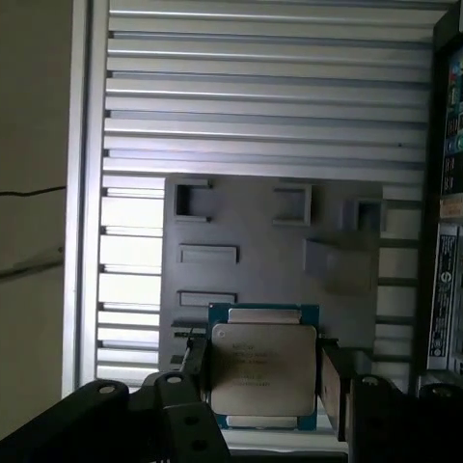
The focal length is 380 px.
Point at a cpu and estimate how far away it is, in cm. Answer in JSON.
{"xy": [263, 370], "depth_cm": 15.5}
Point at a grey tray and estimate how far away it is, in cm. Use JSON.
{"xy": [252, 232], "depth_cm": 38.2}
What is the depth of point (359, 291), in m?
0.244
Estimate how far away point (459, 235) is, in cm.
36.1
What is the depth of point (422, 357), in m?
0.372
